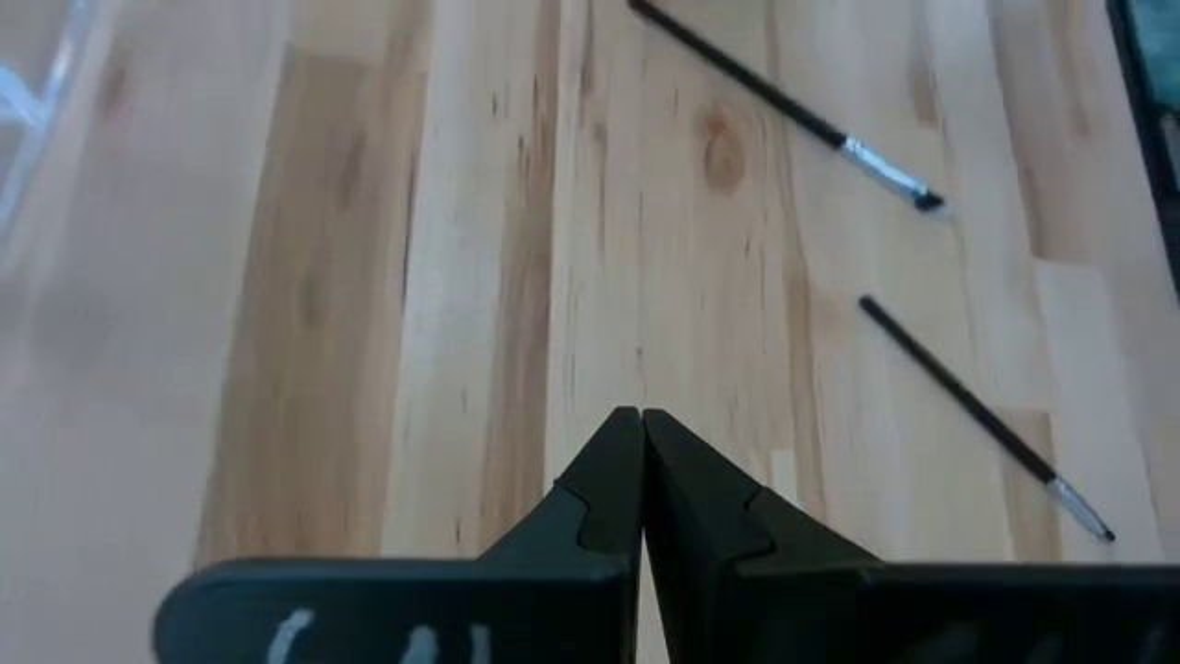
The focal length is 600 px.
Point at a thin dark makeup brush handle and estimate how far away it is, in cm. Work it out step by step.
Pixel: (1005, 436)
Endpoints: (861, 300), (1052, 480)
Apparent size = sqrt((1052 - 861)^2 + (480 - 300)^2) = 262 px
Real size: about 10.5 cm
Distance = focal length * real size / apparent size = 600 * 10.5 / 262 = 24.0 cm
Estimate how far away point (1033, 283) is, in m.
0.260
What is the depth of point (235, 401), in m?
0.156
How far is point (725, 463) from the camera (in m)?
0.084
